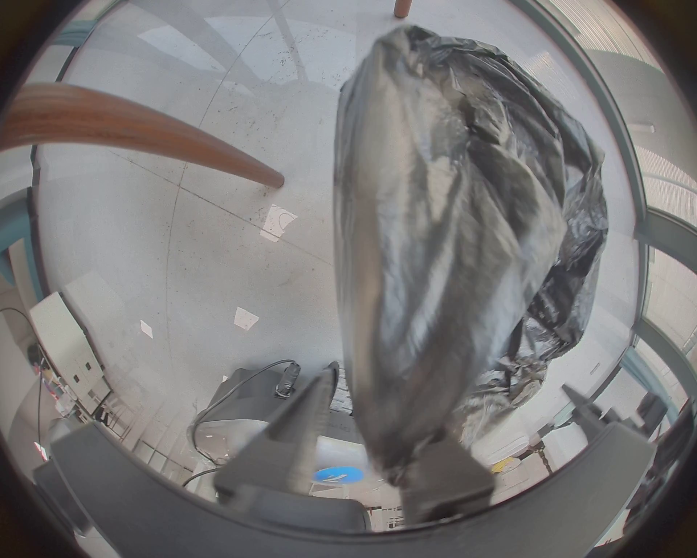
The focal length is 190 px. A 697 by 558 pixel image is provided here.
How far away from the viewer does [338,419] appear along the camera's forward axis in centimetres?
31.0
